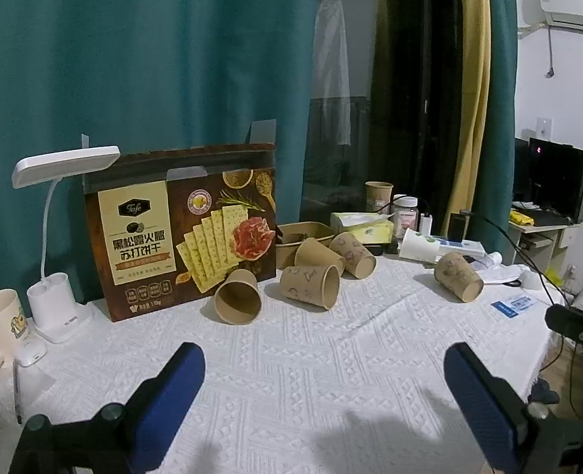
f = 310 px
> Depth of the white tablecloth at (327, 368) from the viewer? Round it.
37cm
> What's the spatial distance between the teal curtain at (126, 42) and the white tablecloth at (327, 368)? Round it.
62cm
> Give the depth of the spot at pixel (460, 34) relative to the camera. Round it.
95cm
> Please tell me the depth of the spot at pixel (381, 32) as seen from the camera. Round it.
121cm
